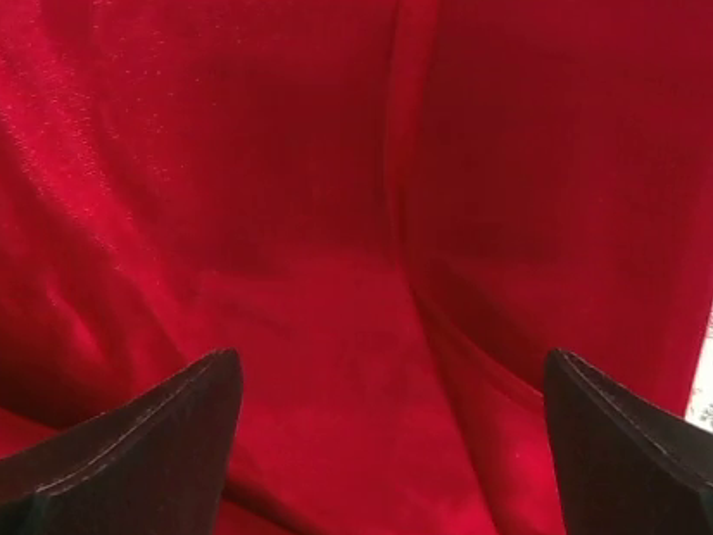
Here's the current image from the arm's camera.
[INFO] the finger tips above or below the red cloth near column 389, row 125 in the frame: Below.
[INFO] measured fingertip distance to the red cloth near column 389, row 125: 5.4 cm.
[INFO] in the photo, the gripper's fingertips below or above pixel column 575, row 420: Above.
